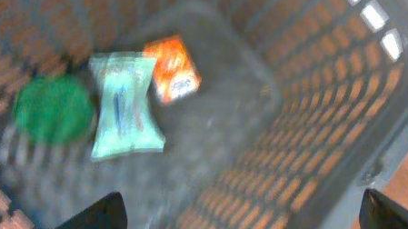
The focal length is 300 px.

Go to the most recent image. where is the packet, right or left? left
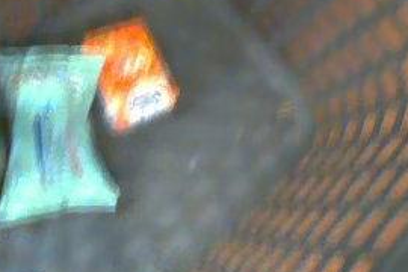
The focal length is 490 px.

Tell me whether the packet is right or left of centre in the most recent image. left
